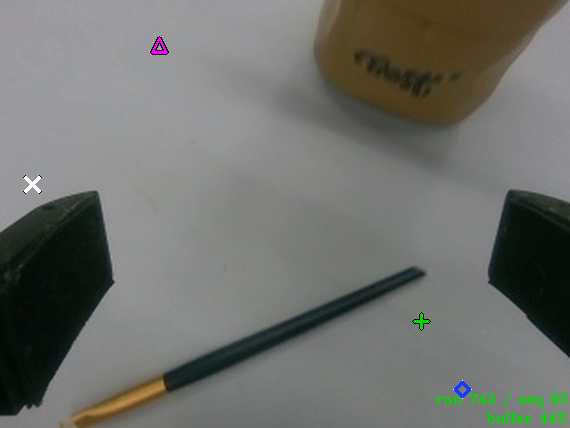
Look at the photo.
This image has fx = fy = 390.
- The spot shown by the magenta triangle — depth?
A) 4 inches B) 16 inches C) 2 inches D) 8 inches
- D
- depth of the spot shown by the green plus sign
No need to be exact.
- 6 inches.
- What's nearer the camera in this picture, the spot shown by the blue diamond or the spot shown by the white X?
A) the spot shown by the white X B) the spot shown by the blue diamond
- B
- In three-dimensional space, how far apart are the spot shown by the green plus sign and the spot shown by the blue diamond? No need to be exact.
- 1 inch.
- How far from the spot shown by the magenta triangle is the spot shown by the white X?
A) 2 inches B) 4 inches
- B
